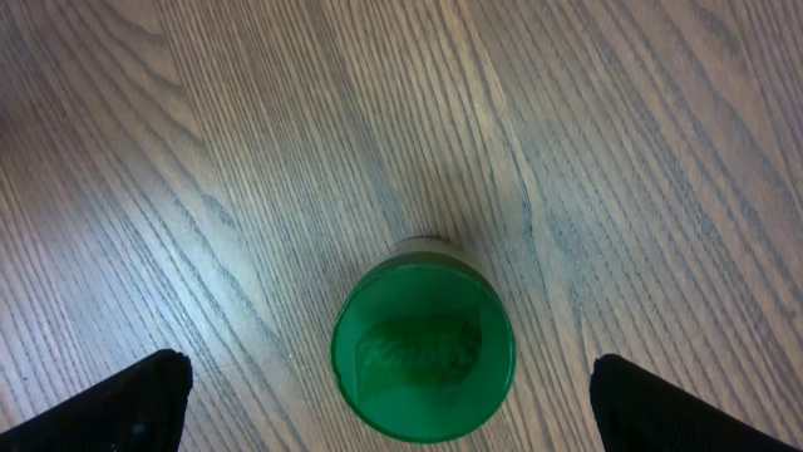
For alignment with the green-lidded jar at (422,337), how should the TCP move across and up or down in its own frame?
Right 8 mm; down 22 mm.
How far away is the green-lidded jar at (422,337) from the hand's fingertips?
Approximately 46 mm.
